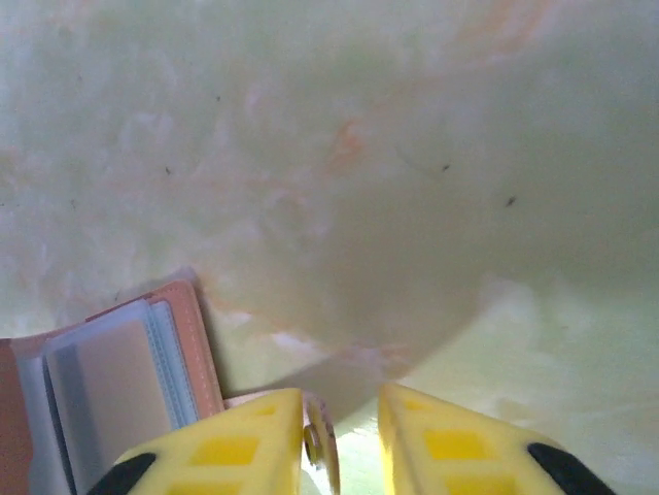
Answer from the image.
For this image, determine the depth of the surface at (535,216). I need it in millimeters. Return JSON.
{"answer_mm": 89}
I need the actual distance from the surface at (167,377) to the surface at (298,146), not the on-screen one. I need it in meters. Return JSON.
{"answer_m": 0.087}
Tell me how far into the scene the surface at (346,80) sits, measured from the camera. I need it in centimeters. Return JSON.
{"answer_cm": 10.6}
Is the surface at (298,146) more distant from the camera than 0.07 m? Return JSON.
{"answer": true}
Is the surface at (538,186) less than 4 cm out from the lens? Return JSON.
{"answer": false}
